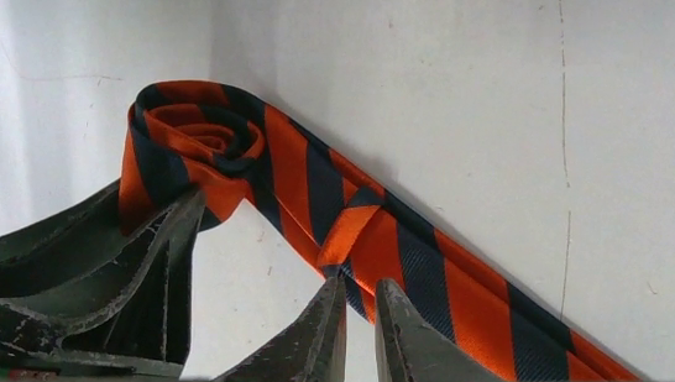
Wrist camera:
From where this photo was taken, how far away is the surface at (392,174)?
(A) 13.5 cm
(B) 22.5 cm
B
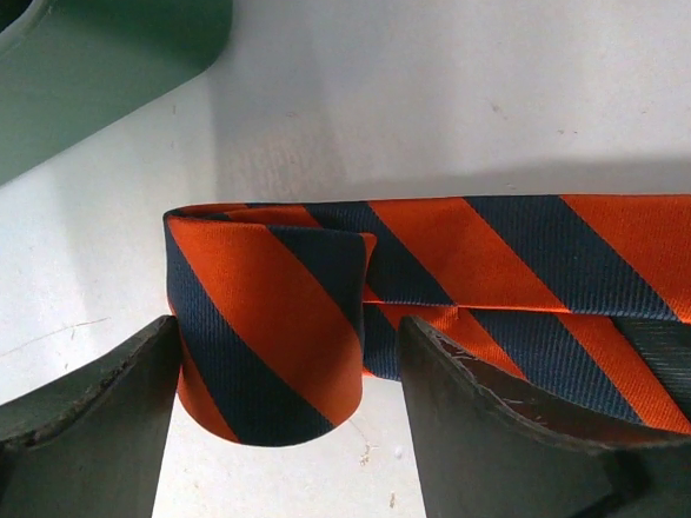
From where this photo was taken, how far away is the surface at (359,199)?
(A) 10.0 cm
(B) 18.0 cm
B
